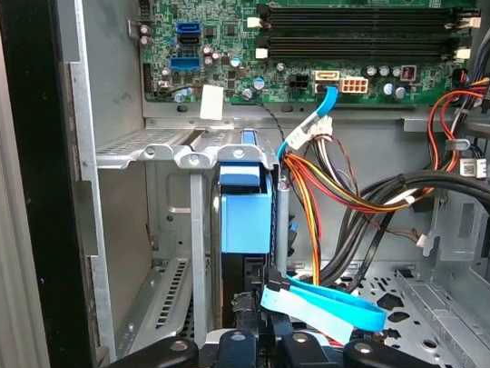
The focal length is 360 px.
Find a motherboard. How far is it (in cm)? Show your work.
Pixel: (273, 29)
Opposite edges: (139, 31), (470, 31)
Size in pixels = 470 - 139 = 331 px
Physical size ≈ 23.6 cm
Distance = focal length × physical size / size in pixels = 360 × 23.6 / 331 = 25.7 cm
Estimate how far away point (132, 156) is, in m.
0.153
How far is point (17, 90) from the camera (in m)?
0.126
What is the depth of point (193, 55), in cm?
26.9
